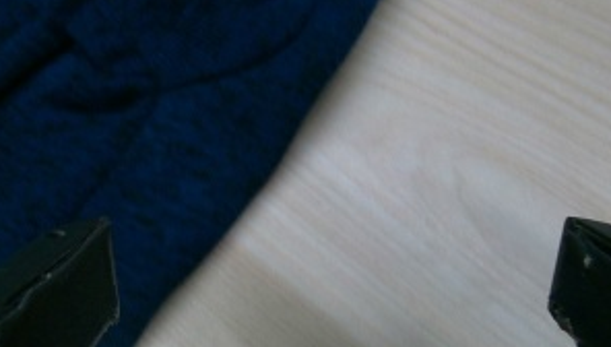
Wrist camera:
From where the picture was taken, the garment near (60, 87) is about 6.2 in away.
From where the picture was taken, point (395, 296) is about 5.5 in away.
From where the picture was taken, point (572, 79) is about 6.6 in away.
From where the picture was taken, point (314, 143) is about 6.4 in away.
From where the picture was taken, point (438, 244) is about 5.7 in away.
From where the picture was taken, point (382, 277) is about 5.6 in away.
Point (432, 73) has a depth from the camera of 6.7 in.
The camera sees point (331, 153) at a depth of 6.3 in.
